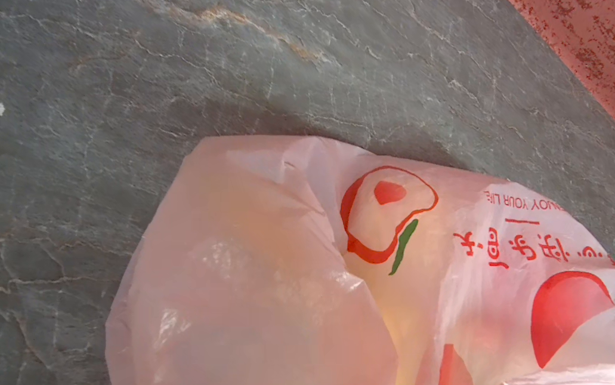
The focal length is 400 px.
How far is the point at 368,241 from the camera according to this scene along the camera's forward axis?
0.213m

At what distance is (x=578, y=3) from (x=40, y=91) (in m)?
0.533

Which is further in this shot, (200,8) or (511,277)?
(200,8)

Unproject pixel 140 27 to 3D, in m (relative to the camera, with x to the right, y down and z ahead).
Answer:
(-0.091, -0.084, 0.245)

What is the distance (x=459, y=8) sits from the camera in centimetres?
41.0

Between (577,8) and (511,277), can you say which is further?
(577,8)

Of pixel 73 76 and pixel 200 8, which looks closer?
pixel 73 76

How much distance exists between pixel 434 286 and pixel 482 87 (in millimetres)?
269

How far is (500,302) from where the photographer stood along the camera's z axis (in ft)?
0.633

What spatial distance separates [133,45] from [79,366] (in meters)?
0.159

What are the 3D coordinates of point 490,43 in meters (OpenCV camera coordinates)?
(0.190, -0.141, 0.421)

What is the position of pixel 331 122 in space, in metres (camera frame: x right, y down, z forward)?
(0.018, -0.045, 0.291)

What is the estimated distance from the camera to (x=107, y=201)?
0.208 metres

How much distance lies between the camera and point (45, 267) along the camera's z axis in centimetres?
18.7

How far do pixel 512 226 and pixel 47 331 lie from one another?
23.4cm

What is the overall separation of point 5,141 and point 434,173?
21.8 centimetres

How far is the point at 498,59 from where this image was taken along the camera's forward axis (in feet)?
1.379

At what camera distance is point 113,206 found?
20.8 cm

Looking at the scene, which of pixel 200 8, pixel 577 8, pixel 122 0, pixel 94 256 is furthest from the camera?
pixel 577 8

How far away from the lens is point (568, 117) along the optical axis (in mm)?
462

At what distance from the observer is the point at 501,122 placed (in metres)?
0.393

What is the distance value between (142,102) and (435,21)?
277 millimetres

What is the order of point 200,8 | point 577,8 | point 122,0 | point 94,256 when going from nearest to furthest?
point 94,256 → point 122,0 → point 200,8 → point 577,8
